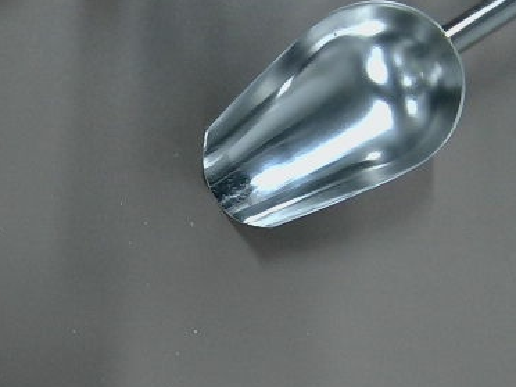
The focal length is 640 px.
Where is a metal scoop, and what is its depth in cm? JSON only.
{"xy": [359, 101], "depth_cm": 35.5}
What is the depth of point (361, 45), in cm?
35.5
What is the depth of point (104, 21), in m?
0.390
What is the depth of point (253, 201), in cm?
36.5
